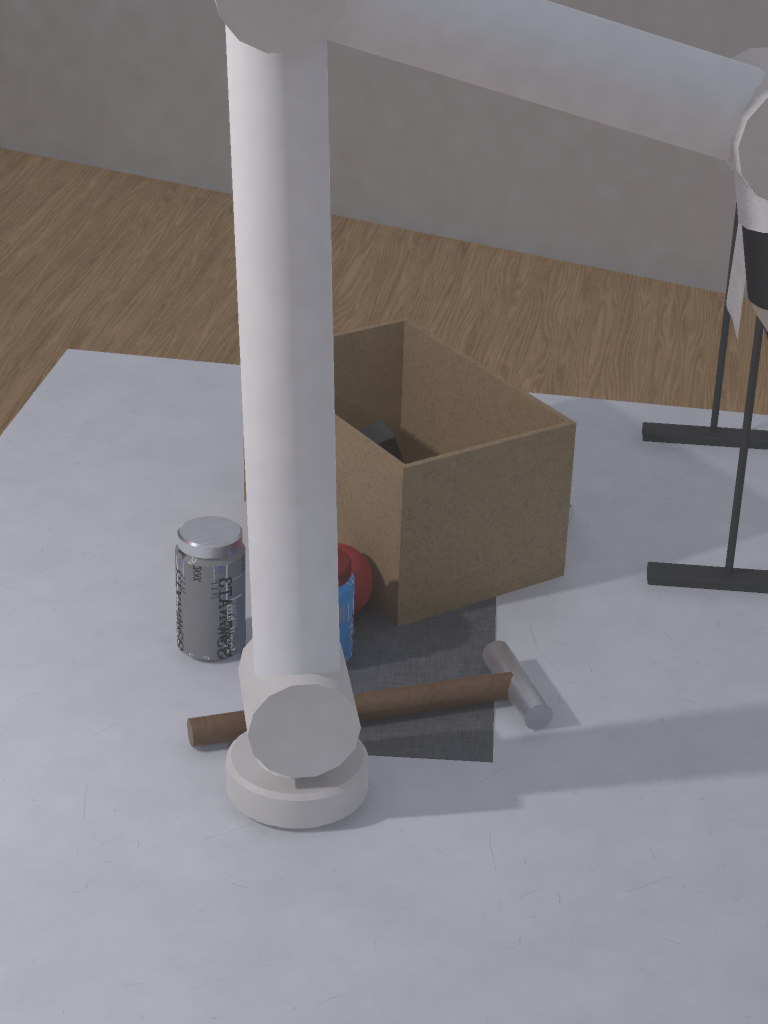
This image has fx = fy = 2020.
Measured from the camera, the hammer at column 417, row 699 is 5.8ft away.
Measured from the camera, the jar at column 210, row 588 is 6.0ft away.
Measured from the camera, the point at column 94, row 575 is 6.6ft away.
